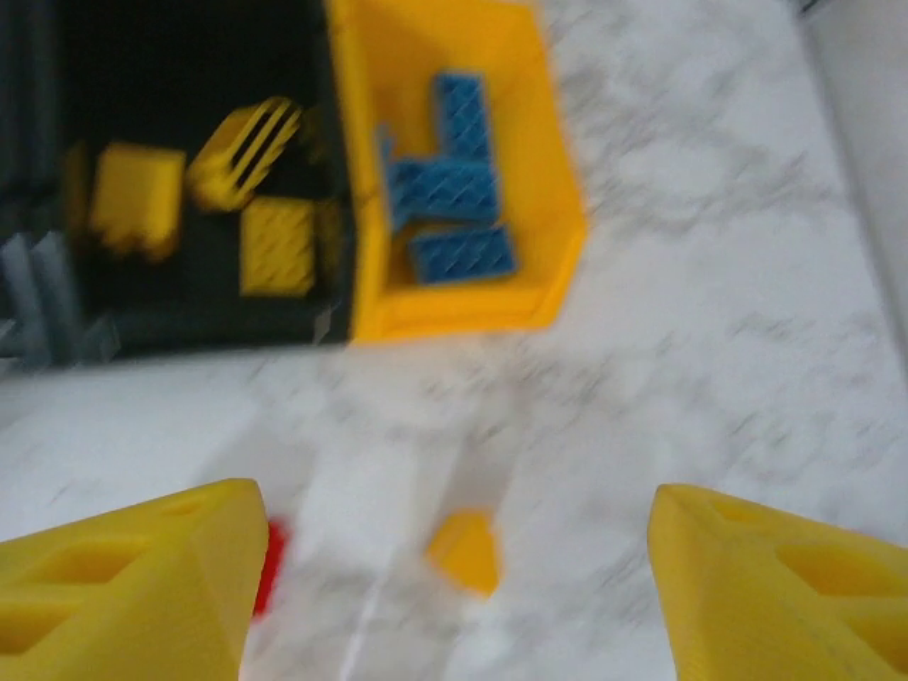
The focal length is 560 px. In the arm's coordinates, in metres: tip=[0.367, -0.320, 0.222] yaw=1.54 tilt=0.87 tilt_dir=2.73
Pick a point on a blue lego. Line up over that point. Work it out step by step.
Blue lego: at (451, 256)
Spot straight below the gripper: (292, 498)
Offset right in the image ≈ 0.074 m
Offset up in the image ≈ 0.134 m
Image right, in the arm's axes = (cos(yaw), sin(yaw)) = (cos(1.54), sin(1.54)) = (0.031, 1.000)
Image up, in the arm's axes = (-sin(yaw), cos(yaw)) = (-1.000, 0.031)
Move = offset right × image right + offset up × image up = 0.074 × (0.031, 1.000) + 0.134 × (-1.000, 0.031) = (-0.132, 0.078) m
Target = tip + move = (0.367, -0.320) + (-0.132, 0.078) = (0.235, -0.242) m
Length of the move = √((-0.132)² + 0.078²) = 0.153 m
Already lined up (within 0.02 m)? 0.153 ≥ 0.02, so no
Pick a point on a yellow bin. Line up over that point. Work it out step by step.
Yellow bin: at (392, 46)
Spot straight below the gripper: (292, 498)
Offset right in the image ≈ 0.028 m
Offset up in the image ≈ 0.252 m
Image right, in the arm's axes = (cos(yaw), sin(yaw)) = (cos(1.54), sin(1.54)) = (0.031, 1.000)
Image up, in the arm's axes = (-sin(yaw), cos(yaw)) = (-1.000, 0.031)
Move = offset right × image right + offset up × image up = 0.028 × (0.031, 1.000) + 0.252 × (-1.000, 0.031) = (-0.251, 0.036) m
Target = tip + move = (0.367, -0.320) + (-0.251, 0.036) = (0.116, -0.284) m
Length of the move = √((-0.251)² + 0.036²) = 0.254 m
Already lined up (within 0.02 m)? 0.254 ≥ 0.02, so no
